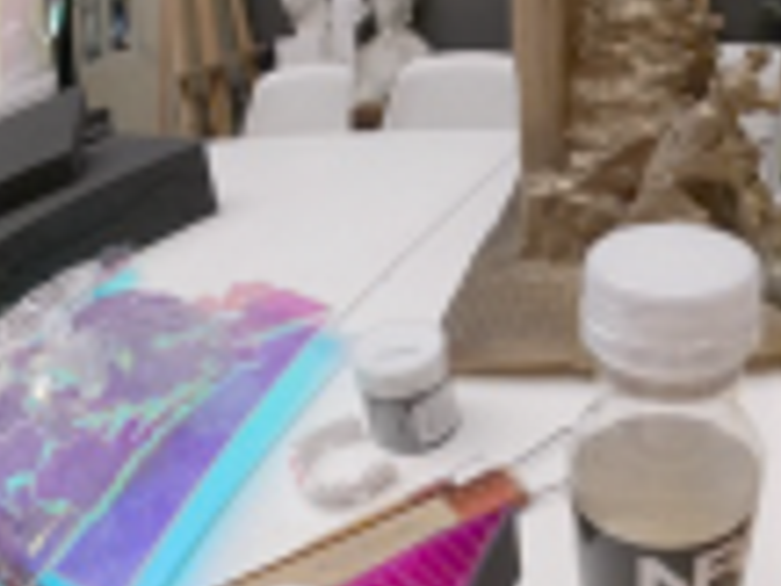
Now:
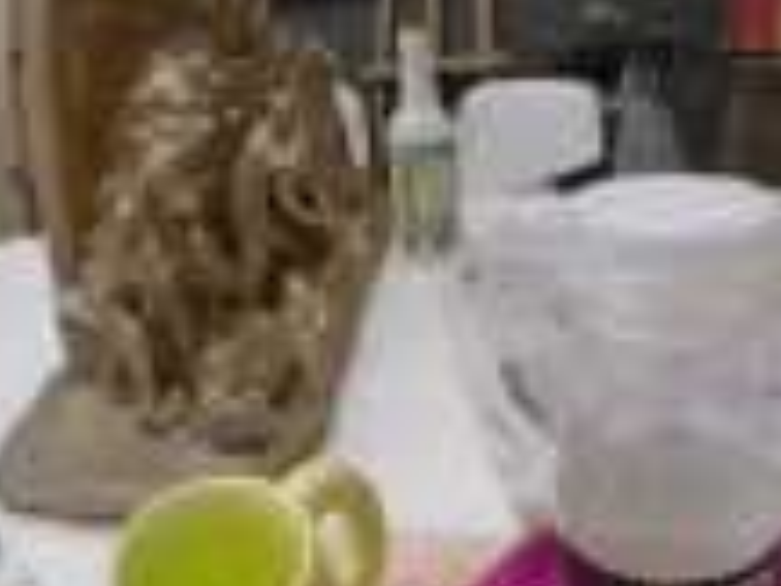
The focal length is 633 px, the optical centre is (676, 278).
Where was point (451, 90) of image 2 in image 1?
hidden
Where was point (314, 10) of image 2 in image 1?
out of view
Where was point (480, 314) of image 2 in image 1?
out of view
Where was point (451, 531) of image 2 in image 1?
out of view
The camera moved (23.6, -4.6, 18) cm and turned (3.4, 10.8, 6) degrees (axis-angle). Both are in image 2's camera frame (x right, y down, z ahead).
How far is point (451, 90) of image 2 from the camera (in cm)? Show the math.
Same point in image 1: hidden, so can't triangulate
Depth by eye ≈ 208.1 cm
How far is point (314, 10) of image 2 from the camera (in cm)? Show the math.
Same point in image 1: out of view, so can't triangulate
Depth by eye ≈ 188.1 cm
